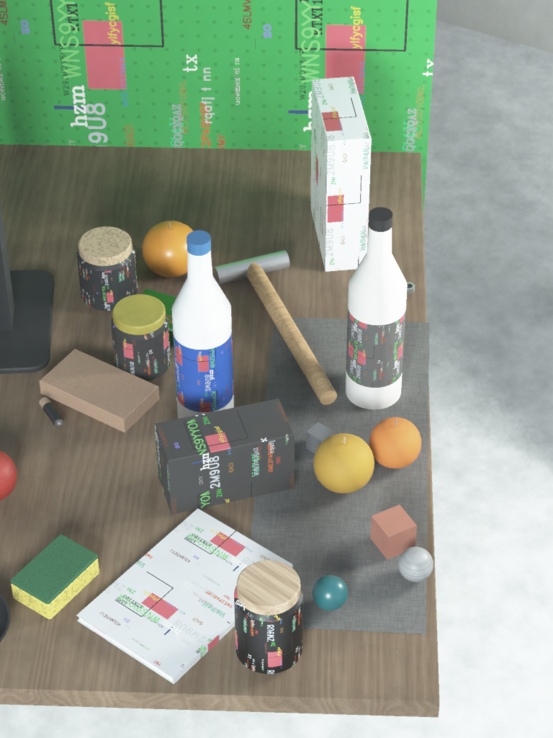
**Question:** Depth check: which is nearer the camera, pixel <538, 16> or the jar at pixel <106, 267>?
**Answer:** The jar at pixel <106, 267>.

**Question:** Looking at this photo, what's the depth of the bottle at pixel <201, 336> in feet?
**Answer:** 7.5 feet.

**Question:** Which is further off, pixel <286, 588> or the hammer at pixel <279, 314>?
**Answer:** The hammer at pixel <279, 314>.

